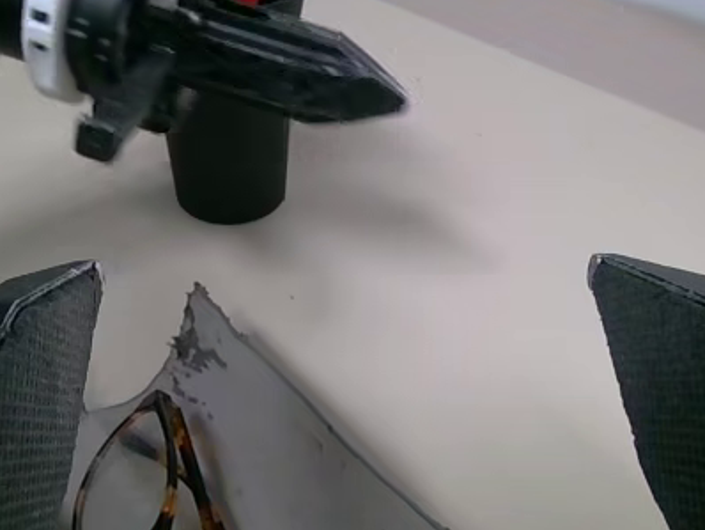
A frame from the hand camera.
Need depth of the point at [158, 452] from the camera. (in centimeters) It's roughly 24.1 cm from the lens.
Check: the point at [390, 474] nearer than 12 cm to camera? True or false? False
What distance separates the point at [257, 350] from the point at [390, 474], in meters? approx 0.076 m
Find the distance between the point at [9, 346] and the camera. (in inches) I'd say 2.7 in.
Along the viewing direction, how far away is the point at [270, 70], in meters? The camera is 0.222 m from the point at [270, 70].
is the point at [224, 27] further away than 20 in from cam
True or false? False
